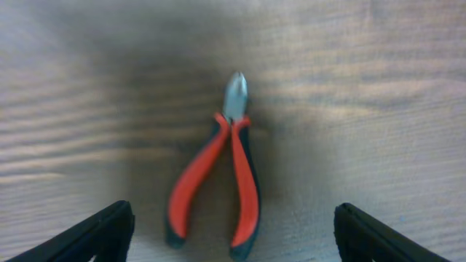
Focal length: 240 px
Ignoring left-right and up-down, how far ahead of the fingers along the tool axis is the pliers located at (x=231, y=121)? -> 2.8 inches
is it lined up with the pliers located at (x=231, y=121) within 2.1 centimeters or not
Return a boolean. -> True
